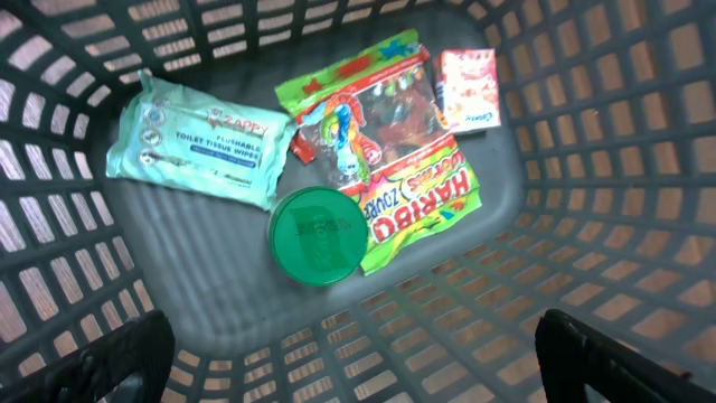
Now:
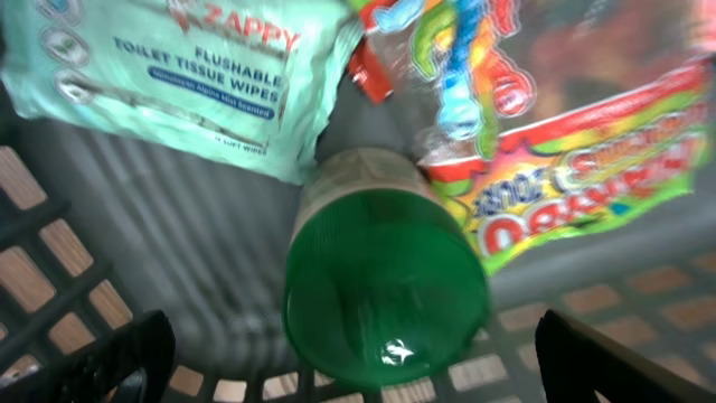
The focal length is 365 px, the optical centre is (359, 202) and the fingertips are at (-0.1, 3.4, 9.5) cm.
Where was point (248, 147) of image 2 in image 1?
[241, 184]
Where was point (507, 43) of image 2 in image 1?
[363, 129]
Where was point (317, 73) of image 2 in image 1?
[276, 146]
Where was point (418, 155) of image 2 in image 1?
[331, 186]
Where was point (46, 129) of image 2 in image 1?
[115, 187]
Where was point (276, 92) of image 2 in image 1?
[257, 154]
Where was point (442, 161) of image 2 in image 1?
[344, 187]
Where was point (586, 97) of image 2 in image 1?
[405, 152]
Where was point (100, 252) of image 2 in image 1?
[135, 268]
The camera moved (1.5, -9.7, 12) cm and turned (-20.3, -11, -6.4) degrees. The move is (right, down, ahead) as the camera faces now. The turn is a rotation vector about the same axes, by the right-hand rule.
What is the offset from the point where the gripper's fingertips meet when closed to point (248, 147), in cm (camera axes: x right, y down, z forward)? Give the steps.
Same point in image 1: (241, 184)
Lens distortion: small
Without the rotation = (241, 184) rotated by (20.3, 11, 6.4) degrees = (319, 40)
Shift in y = 40 − 147 = -107 px
Pixels from centre = 40 − 202 = -162 px
Depth = (focal length × move down − pixels from centre × move ahead) ÷ shift = (365 × (-9.7) − (-162) × 12) ÷ (-107) = (-3540.5 − (-1944)) ÷ (-107) = -1596.5 ÷ (-107) = 14.9 cm
Right of the camera = (x − centre x) × depth ÷ focal length = (248 − 359) × 14.9 ÷ 365 = -4.5 cm
Down from the camera = (y − centre y) × depth ÷ focal length = (147 − 202) × 14.9 ÷ 365 = -2.2 cm
From the fingertips = (right, down, depth) − fingertips = (-4.5, -2.2, 14.9) − (-0.1, 3.4, 9.5) = (-4.4, -5.6, 5.4) cm
Between the fingers? no
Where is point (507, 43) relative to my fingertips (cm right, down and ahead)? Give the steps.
Same point in image 1: (363, 129)
Lens distortion: small
Without the rotation = (363, 129) rotated by (20.3, 11, 6.4) degrees = (459, -21)
Shift in y = -21 − 43 = -64 px
Pixels from centre = -21 − 202 = -223 px
Depth = (focal length × move down − pixels from centre × move ahead) ÷ shift = (365 × (-9.7) − (-223) × 12) ÷ (-64) = (-3540.5 − (-2676)) ÷ (-64) = -864.5 ÷ (-64) = 13.5 cm
Right of the camera = (x − centre x) × depth ÷ focal length = (507 − 359) × 13.5 ÷ 365 = 5.5 cm
Down from the camera = (y − centre y) × depth ÷ focal length = (43 − 202) × 13.5 ÷ 365 = -5.9 cm
From the fingertips = (right, down, depth) − fingertips = (5.5, -5.9, 13.5) − (-0.1, 3.4, 9.5) = (5.6, -9.3, 4.0) cm
Between the fingers? no
